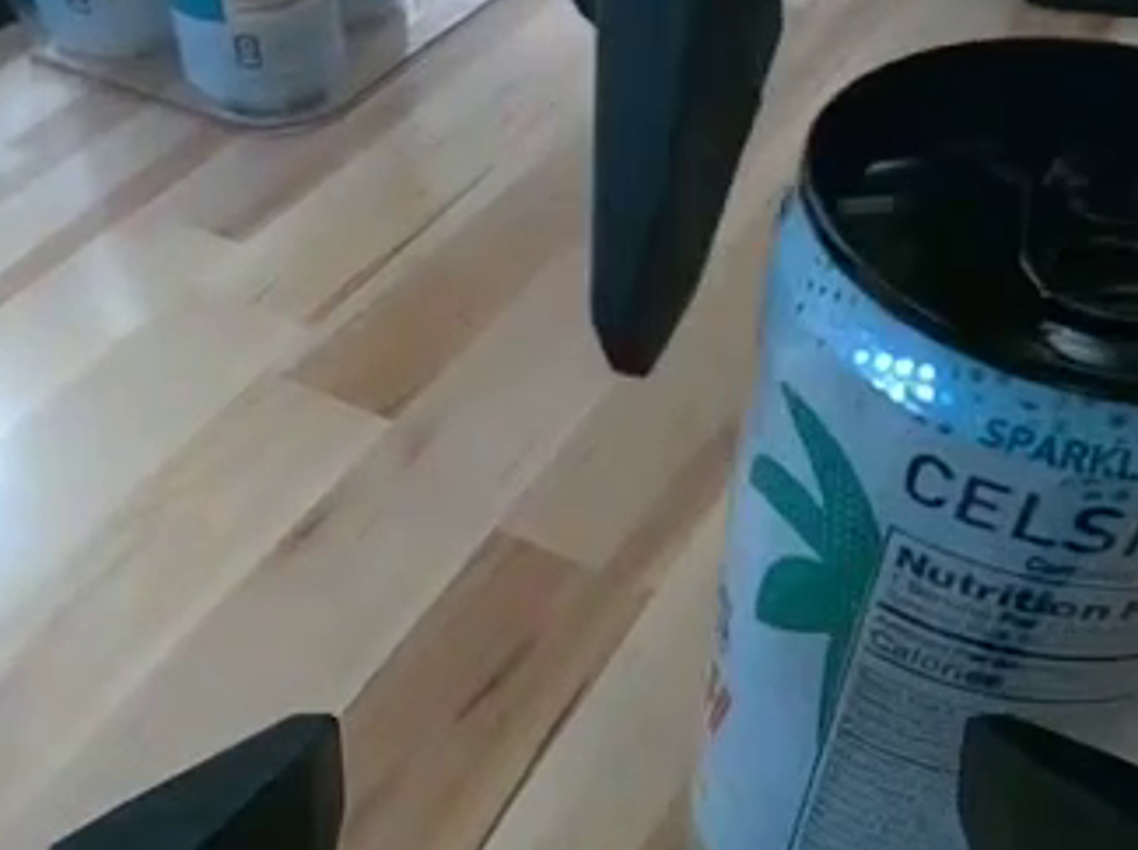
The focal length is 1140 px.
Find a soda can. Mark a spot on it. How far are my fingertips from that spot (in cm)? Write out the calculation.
Where the fingertips would meet: at (670, 770), depth ≈ 11.0 cm
Soda can: at (271, 85), depth ≈ 39.9 cm
Ahead = object depth - fingertip depth = 39.9 - 11.0 = 28.9 cm
Right of the fingertips ≈ -11.4 cm
Down from the fingertips ≈ -19.1 cm
Straight-line distance = √(ahead² + right² + down²) = √(28.9² + (-11.4)² + (-19.1)²) = 36.5 cm
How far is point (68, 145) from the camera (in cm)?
40.1
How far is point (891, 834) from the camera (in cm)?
13.7
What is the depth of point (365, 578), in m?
0.274
